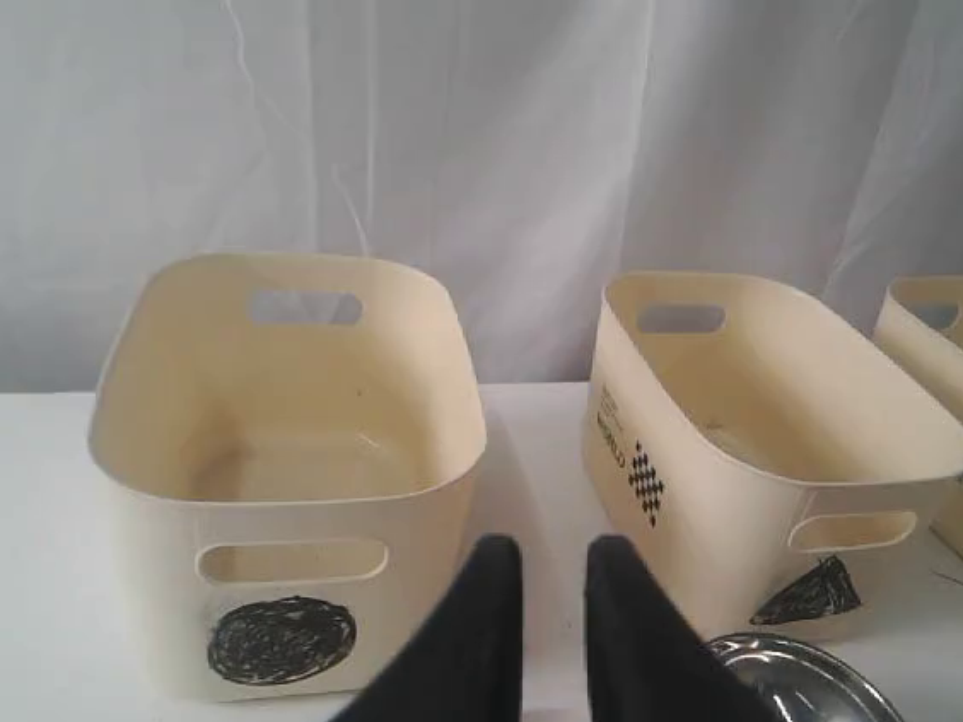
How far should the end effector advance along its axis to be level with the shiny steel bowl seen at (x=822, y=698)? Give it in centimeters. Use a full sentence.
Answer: Along where the gripper points, the separation between its tips and the shiny steel bowl seen at (x=822, y=698) is 23.5 cm.
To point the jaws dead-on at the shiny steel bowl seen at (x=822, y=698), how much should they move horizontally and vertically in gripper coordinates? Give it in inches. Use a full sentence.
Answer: The sideways and vertical offset from the gripper's axis to the shiny steel bowl seen at (x=822, y=698) is 5.3 in to the right and 8.9 in down.
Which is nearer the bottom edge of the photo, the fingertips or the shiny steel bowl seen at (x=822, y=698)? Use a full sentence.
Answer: The shiny steel bowl seen at (x=822, y=698) is nearer the bottom of the photo than the fingertips.
